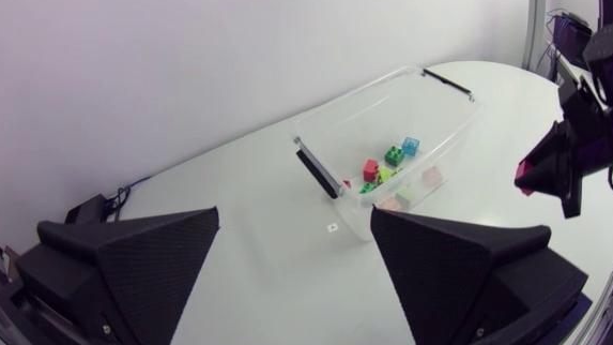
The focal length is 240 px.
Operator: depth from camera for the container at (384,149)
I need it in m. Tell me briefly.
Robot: From the lens, the container at (384,149) is about 0.498 m away.
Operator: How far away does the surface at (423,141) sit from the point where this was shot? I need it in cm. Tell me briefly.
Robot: The surface at (423,141) sits 51.2 cm from the camera.
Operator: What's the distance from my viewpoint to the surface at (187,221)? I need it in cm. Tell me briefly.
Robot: The estimated depth of the surface at (187,221) from the camera is 7.6 cm.
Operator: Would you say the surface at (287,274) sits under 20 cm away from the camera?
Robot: no
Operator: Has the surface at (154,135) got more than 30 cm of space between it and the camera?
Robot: yes
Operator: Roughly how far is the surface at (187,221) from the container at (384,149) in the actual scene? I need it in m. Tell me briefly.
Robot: The surface at (187,221) and the container at (384,149) sit about 0.475 m from each other.
